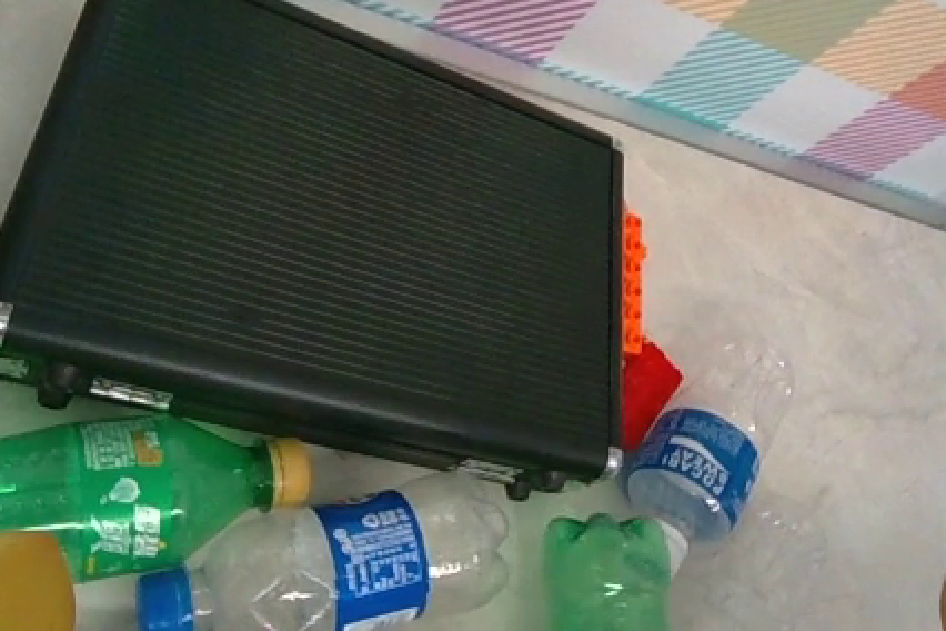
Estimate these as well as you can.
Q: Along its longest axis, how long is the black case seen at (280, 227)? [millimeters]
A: About 291 millimeters.
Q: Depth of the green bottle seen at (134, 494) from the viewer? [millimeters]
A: 323 millimeters or so.
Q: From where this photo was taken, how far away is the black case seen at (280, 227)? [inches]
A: Roughly 15.4 inches.
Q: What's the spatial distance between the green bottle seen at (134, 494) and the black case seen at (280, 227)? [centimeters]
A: They're about 12.7 centimeters apart.
